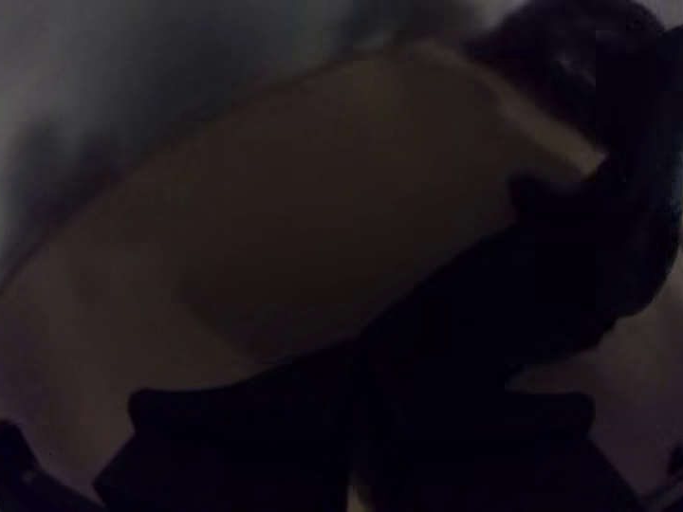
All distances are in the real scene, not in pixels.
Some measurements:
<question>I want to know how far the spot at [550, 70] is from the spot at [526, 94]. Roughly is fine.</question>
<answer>Roughly 68 mm.</answer>
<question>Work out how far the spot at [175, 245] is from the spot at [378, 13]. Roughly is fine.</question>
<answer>Roughly 579 mm.</answer>
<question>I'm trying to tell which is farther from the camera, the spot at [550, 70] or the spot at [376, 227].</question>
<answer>The spot at [550, 70].</answer>
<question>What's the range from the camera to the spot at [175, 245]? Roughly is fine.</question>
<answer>Roughly 282 mm.</answer>
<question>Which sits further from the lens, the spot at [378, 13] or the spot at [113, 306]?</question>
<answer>The spot at [378, 13].</answer>
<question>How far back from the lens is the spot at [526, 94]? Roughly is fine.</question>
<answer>Roughly 439 mm.</answer>
